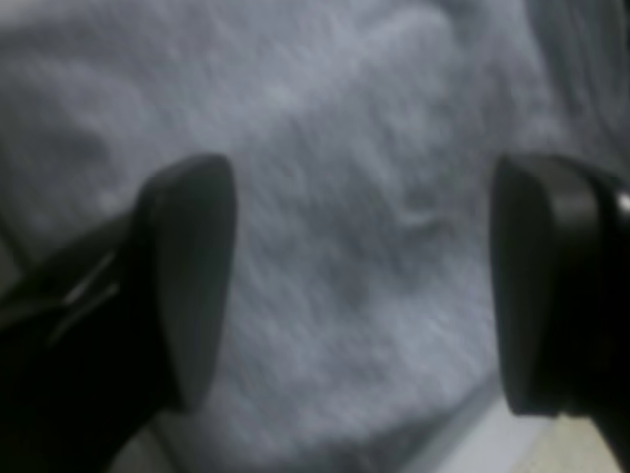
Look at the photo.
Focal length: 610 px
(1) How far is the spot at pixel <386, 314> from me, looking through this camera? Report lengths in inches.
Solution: 8.3 inches.
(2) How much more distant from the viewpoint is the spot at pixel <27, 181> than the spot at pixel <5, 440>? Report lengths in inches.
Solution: 4.6 inches.
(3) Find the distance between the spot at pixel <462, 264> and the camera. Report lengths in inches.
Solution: 8.7 inches.
